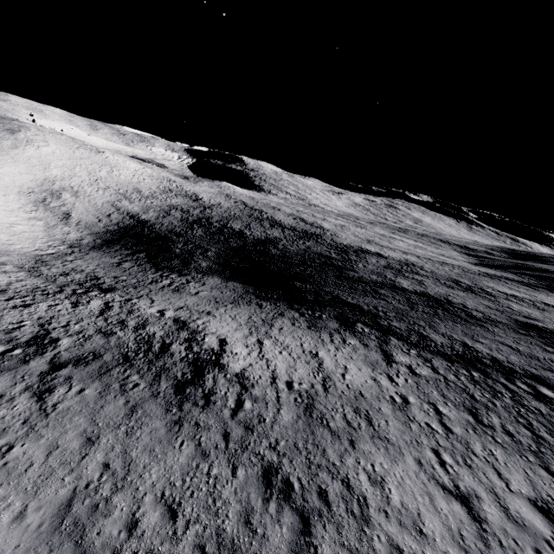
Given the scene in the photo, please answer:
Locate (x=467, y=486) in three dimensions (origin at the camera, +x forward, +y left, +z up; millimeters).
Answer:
(10656, -7310, -8042)

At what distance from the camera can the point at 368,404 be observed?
1472cm

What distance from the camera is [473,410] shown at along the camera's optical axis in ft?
51.3

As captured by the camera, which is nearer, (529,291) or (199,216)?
(529,291)

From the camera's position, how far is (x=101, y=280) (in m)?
33.4

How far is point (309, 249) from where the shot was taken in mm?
63031

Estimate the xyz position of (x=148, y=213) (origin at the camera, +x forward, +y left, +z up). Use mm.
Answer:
(72250, 33529, 16595)

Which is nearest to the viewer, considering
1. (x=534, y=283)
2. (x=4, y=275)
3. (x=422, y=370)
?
(x=422, y=370)

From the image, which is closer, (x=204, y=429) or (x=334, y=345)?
(x=204, y=429)

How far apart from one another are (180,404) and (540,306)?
176 feet

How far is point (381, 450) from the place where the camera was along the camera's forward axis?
1168 cm

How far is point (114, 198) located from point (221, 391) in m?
76.5

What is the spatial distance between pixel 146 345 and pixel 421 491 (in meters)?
16.0

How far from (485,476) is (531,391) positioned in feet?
36.9

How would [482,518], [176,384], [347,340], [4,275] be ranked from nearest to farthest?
[482,518]
[176,384]
[347,340]
[4,275]

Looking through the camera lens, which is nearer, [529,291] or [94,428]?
[94,428]

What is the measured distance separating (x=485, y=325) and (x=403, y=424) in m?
24.3

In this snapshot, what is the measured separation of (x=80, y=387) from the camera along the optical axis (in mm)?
12680

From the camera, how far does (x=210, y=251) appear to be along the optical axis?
5491 centimetres

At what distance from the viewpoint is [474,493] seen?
1038cm

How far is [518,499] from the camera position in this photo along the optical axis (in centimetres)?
1044

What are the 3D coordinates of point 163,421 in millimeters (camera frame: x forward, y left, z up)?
(11414, 4690, -5939)

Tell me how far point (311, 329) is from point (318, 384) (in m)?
8.92
